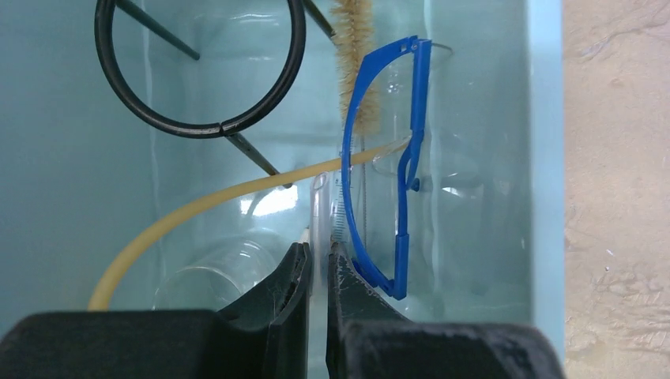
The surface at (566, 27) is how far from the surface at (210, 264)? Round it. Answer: 32 centimetres
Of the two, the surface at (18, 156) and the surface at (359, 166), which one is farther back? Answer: the surface at (359, 166)
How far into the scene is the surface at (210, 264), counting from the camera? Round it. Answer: 25 centimetres
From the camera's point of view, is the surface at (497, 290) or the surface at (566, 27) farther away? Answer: the surface at (566, 27)
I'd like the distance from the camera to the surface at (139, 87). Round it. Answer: 21 centimetres
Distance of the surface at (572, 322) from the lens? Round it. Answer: 26 centimetres
